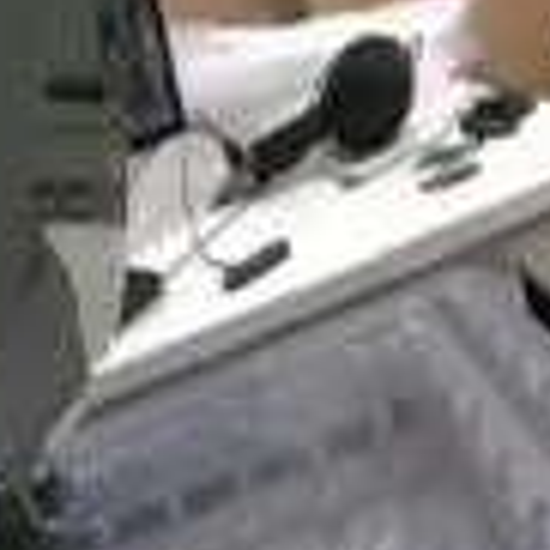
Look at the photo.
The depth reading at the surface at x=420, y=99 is 102.3cm.
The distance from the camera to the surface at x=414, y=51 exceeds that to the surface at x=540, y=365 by 71.5cm.
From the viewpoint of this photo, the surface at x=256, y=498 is 26.7cm away.
